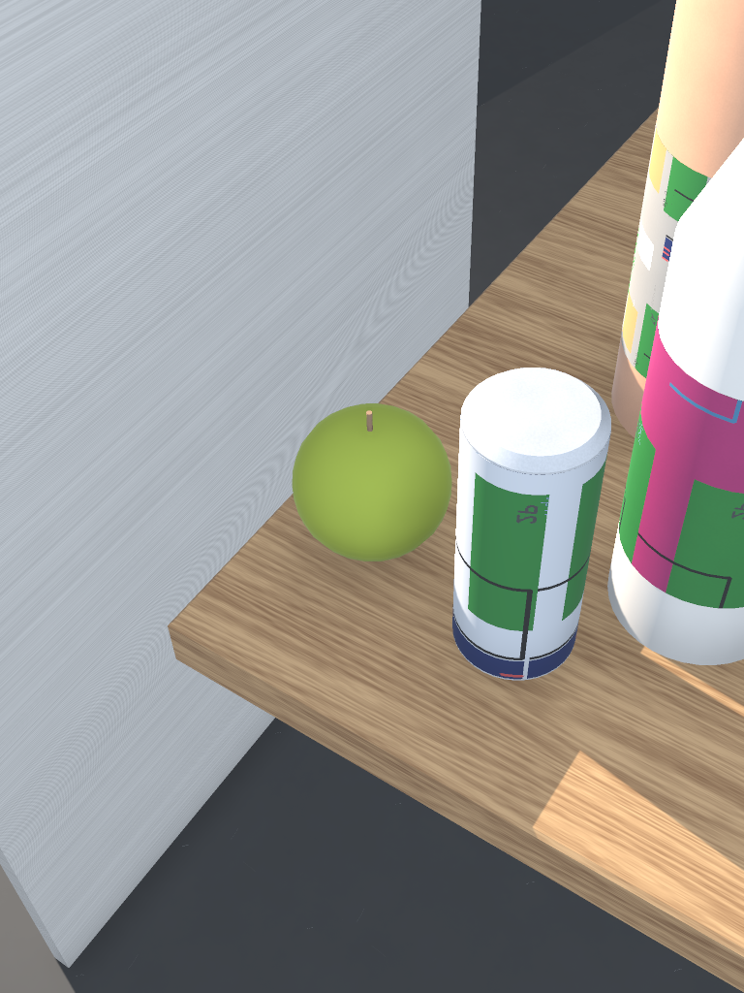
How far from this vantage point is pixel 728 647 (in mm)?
495

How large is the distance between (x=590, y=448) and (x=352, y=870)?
0.97 metres

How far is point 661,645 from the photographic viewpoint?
1.654 feet

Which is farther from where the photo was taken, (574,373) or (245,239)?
(245,239)

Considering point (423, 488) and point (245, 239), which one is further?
point (245, 239)

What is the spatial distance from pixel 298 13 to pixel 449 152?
33.1 centimetres

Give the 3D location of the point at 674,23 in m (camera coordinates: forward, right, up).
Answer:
(0.465, 0.118, 0.184)

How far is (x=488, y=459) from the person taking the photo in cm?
40.9

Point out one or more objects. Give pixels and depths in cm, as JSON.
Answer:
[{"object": "can", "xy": [526, 518], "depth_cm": 42.1}]

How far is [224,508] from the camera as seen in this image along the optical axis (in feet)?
3.64

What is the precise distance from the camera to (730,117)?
45.3 centimetres

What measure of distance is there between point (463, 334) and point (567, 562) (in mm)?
238

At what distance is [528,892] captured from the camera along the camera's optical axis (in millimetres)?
1260

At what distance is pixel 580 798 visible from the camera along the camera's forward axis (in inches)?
18.29

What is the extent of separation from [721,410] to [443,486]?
0.479 ft

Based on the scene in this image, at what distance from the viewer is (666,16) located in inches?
100.50

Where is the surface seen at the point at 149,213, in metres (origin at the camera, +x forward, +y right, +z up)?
(0.848, -0.158, 0.201)

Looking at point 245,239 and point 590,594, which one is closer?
point 590,594
